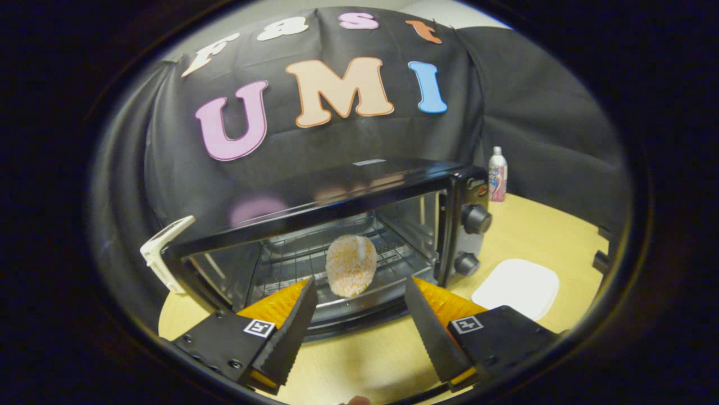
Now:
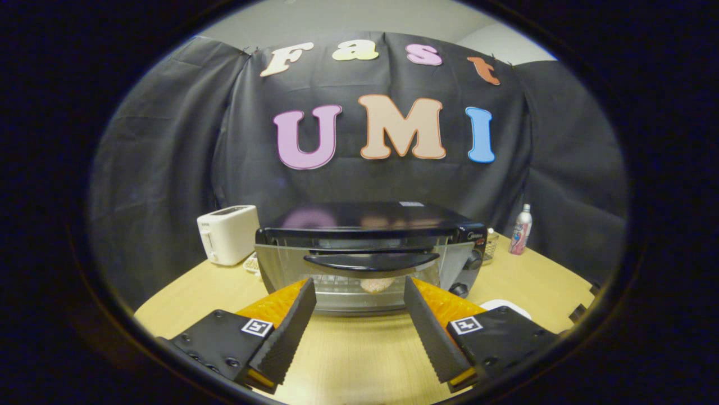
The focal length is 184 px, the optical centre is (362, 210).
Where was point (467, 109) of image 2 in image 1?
[410, 64]
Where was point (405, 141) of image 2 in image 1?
[346, 101]
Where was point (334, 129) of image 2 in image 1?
[262, 105]
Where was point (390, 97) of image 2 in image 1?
[322, 61]
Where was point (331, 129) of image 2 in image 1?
[259, 106]
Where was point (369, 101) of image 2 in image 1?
[298, 68]
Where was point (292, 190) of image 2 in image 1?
[230, 186]
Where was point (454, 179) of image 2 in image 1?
[407, 133]
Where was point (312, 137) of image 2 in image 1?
[239, 121]
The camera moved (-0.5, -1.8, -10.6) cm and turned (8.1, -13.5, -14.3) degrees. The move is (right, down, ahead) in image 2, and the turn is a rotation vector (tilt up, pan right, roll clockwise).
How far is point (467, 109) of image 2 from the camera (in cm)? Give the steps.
Same point in image 1: (410, 64)
Lens distortion: too large to triangulate
Depth by eye: about 61.8 cm
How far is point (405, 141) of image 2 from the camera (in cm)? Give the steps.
Same point in image 1: (346, 101)
Lens distortion: too large to triangulate
Depth by eye: about 66.8 cm
